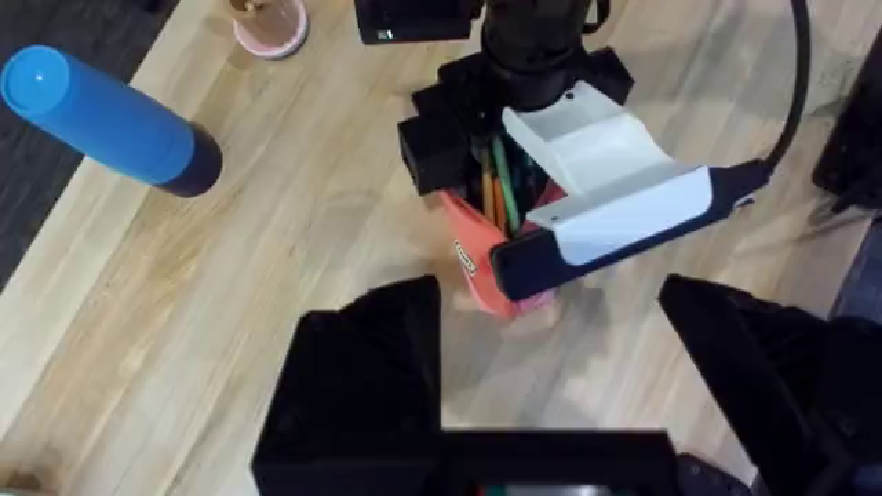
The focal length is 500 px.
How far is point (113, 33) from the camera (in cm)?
148.7
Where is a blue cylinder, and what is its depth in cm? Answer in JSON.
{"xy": [65, 97], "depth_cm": 35.5}
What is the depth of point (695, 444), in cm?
48.3
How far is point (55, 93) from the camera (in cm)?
35.3
